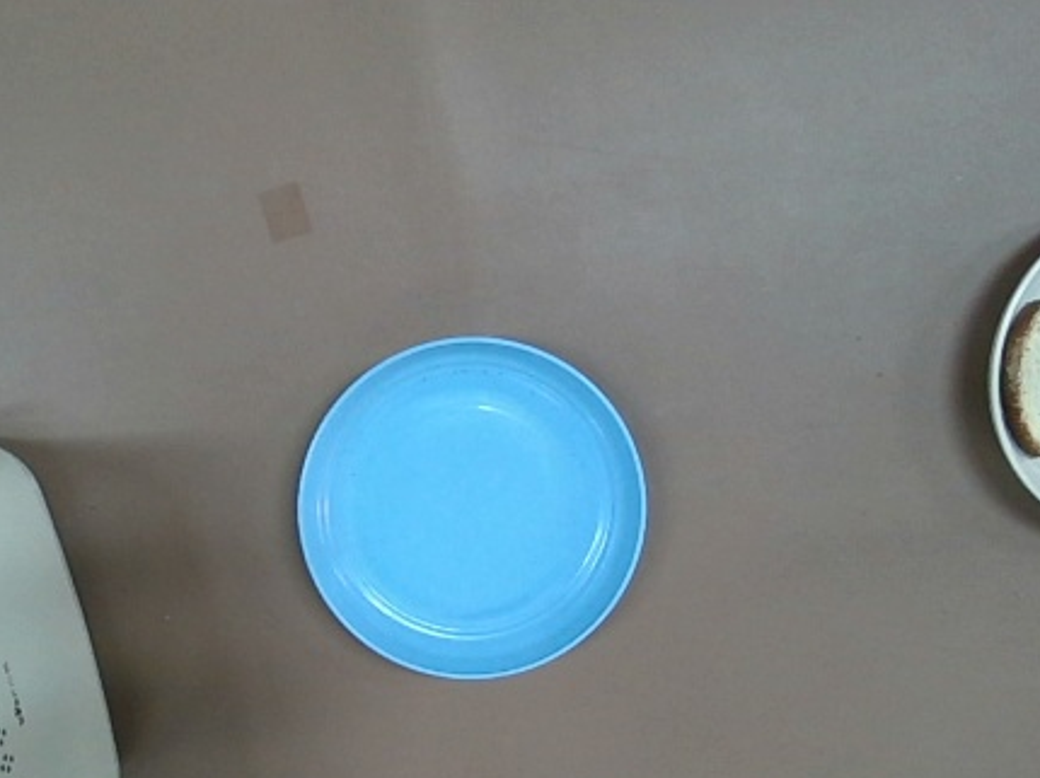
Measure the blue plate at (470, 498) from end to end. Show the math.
Real span ≈ 19.8 cm
Endpoints: (298, 508), (644, 508)
Span in pixels = 644 − 298 = 346 px
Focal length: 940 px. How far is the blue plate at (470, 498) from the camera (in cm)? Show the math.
Distance from the camera = focal length × real span ÷ span in pixels = 940 × 19.8 ÷ 346 = 53.8 cm
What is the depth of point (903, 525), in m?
0.557
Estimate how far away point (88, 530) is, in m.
0.561
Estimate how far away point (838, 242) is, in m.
0.536
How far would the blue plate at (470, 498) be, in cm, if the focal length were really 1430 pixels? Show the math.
Distance from the camera = focal length × real span ÷ span in pixels = 1430 × 19.8 ÷ 346 = 81.8 cm
